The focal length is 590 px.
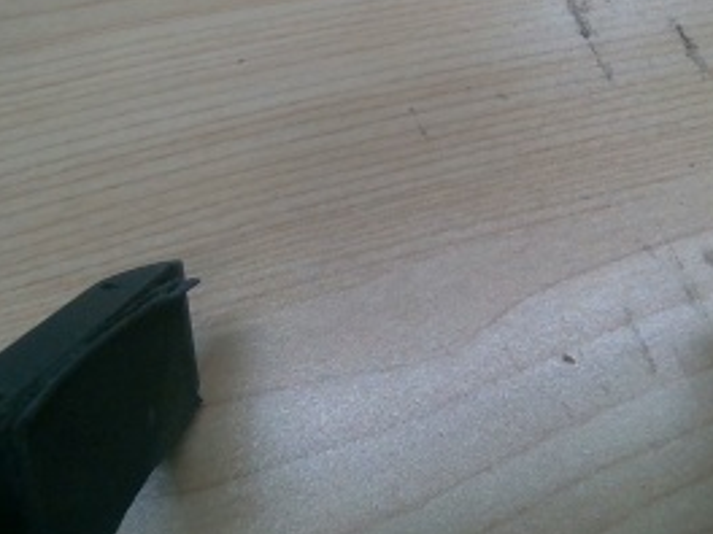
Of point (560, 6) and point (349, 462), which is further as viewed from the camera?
point (560, 6)

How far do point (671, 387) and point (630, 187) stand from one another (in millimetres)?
43

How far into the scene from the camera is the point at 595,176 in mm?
124

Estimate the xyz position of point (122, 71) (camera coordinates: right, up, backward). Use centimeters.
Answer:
(-5.6, 4.8, -14.6)

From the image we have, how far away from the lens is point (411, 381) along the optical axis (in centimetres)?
11.1

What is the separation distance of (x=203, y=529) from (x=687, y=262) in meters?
0.103

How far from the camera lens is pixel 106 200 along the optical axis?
13.2cm

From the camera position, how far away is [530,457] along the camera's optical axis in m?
0.104

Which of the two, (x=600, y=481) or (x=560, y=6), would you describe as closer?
(x=600, y=481)

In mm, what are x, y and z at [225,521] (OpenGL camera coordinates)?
(-22, -44, -105)

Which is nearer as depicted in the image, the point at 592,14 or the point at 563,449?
the point at 563,449

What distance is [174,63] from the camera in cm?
14.6

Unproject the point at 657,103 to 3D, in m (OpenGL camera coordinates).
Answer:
(0.072, 0.039, -0.132)

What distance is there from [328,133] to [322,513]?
0.080 meters

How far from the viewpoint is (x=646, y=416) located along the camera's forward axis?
0.104 metres

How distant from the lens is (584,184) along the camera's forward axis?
0.123 m

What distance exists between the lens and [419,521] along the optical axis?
0.333 feet

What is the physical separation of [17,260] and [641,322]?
0.128 m

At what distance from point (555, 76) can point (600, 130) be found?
0.73 inches

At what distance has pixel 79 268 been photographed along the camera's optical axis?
0.414ft

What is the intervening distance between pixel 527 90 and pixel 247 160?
0.068 m
